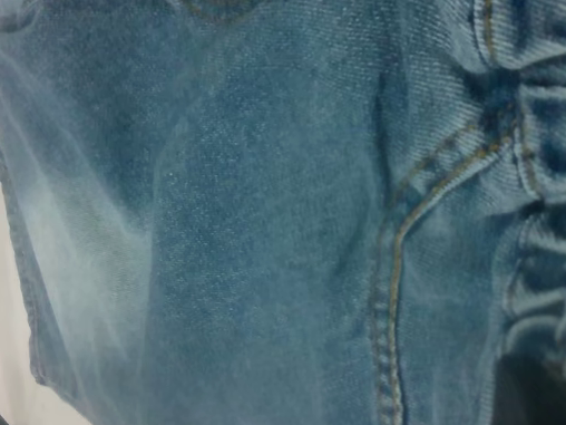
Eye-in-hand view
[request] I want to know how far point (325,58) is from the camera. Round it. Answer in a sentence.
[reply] In camera coordinates, point (325,58) has a depth of 17 cm.
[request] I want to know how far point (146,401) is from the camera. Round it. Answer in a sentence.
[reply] In camera coordinates, point (146,401) has a depth of 31 cm.
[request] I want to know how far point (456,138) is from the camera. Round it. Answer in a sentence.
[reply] In camera coordinates, point (456,138) has a depth of 15 cm.
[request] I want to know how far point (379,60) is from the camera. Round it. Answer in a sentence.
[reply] In camera coordinates, point (379,60) has a depth of 16 cm.
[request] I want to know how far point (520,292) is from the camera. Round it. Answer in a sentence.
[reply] In camera coordinates, point (520,292) has a depth of 14 cm.
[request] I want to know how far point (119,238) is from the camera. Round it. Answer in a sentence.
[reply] In camera coordinates, point (119,238) has a depth of 30 cm.
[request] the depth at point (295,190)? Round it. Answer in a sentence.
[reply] Point (295,190) lies at roughly 20 cm from the camera.
